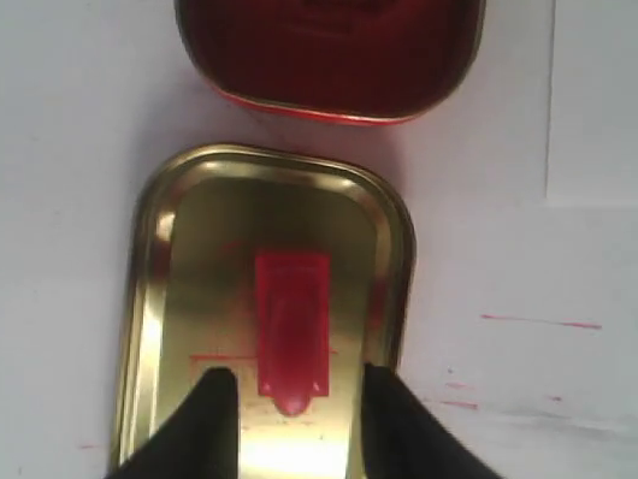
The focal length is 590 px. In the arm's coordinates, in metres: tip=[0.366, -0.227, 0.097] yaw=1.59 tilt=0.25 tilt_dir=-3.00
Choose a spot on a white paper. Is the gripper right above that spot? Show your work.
White paper: at (613, 98)
Going straight down, the gripper lands at: (301, 369)
Offset right in the picture: about 0.095 m
Offset up in the picture: about 0.073 m
Picture right, in the arm's axes = (cos(yaw), sin(yaw)) = (cos(1.59), sin(1.59)) = (-0.019, 1.000)
Picture up, in the arm's axes = (-sin(yaw), cos(yaw)) = (-1.000, -0.019)
Move = offset right * picture right + offset up * picture up = 0.095 * (-0.019, 1.000) + 0.073 * (-1.000, -0.019) = (-0.075, 0.094) m
New position = tip + move = (0.366, -0.227) + (-0.075, 0.094) = (0.291, -0.133) m
Length of the move = sqrt((-0.075)^2 + 0.094^2) = 0.120 m
Lined up (within 0.02 m)? 0.120 >= 0.02, so no
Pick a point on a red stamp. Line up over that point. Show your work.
Red stamp: at (294, 331)
Going straight down, the gripper lands at: (301, 369)
Offset right in the picture: about -0.002 m
Offset up in the picture: about 0.009 m
Picture right, in the arm's axes = (cos(yaw), sin(yaw)) = (cos(1.59), sin(1.59)) = (-0.019, 1.000)
Picture up, in the arm's axes = (-sin(yaw), cos(yaw)) = (-1.000, -0.019)
Move = offset right * picture right + offset up * picture up = -0.002 * (-0.019, 1.000) + 0.009 * (-1.000, -0.019) = (-0.009, -0.002) m
New position = tip + move = (0.366, -0.227) + (-0.009, -0.002) = (0.357, -0.229) m
Length of the move = sqrt((-0.009)^2 + (-0.002)^2) = 0.009 m
Lined up already (within 0.02 m)? 0.009 < 0.02, so yes
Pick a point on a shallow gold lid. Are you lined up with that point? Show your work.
Shallow gold lid: at (192, 244)
Going straight down, the gripper lands at: (301, 369)
Offset right in the picture: about -0.034 m
Offset up in the picture: about 0.027 m
Picture right, in the arm's axes = (cos(yaw), sin(yaw)) = (cos(1.59), sin(1.59)) = (-0.019, 1.000)
Picture up, in the arm's axes = (-sin(yaw), cos(yaw)) = (-1.000, -0.019)
Move = offset right * picture right + offset up * picture up = -0.034 * (-0.019, 1.000) + 0.027 * (-1.000, -0.019) = (-0.026, -0.035) m
New position = tip + move = (0.366, -0.227) + (-0.026, -0.035) = (0.340, -0.262) m
Length of the move = sqrt((-0.026)^2 + (-0.035)^2) = 0.044 m
Lined up (within 0.02 m)? 0.044 >= 0.02, so no
